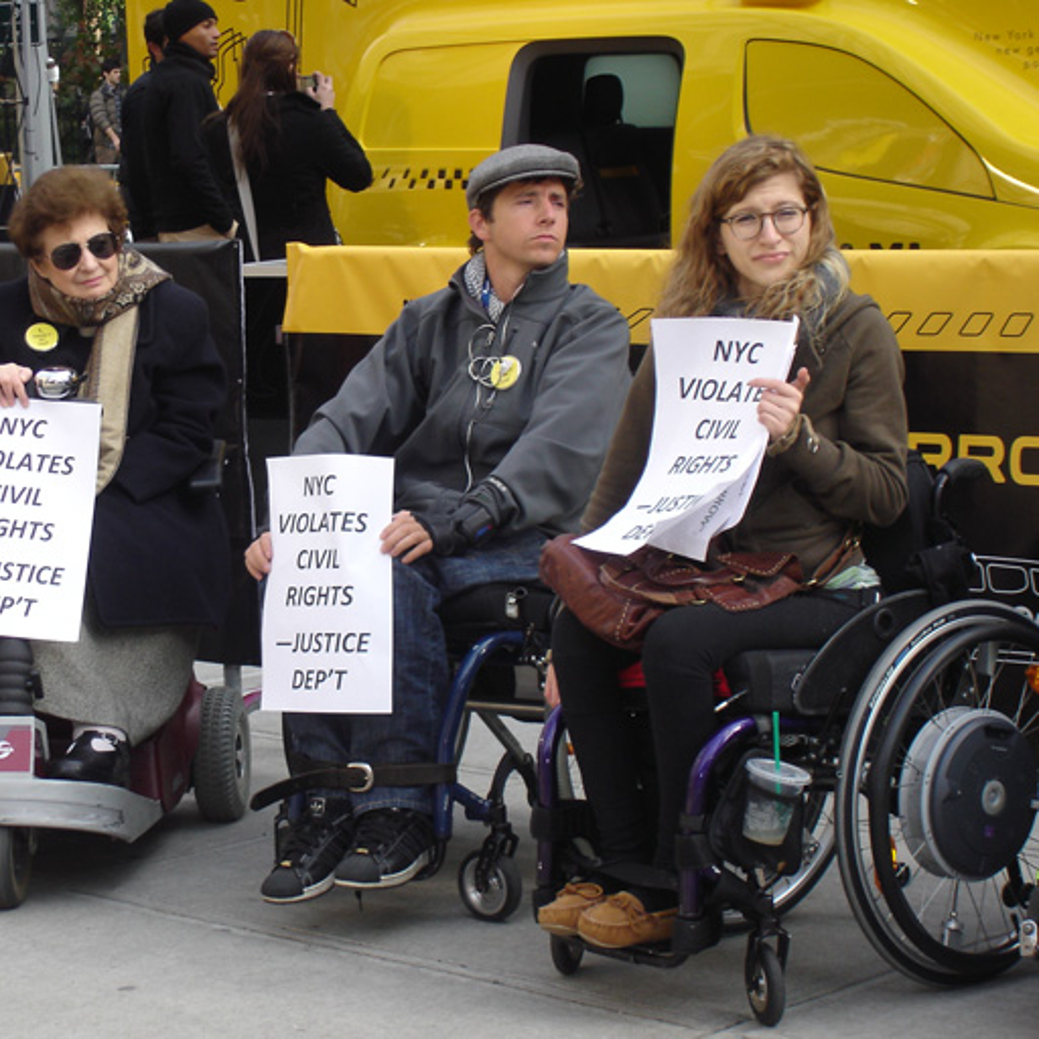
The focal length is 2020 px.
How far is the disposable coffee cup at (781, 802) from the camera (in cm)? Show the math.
Edge pixels: (773, 758), (773, 847)
Real span ≈ 14.7 cm
Span in the image = 847 - 758 = 89 px
Depth = focal length × real span / span in the image = 2020 × 14.7 / 89 = 333.6 cm
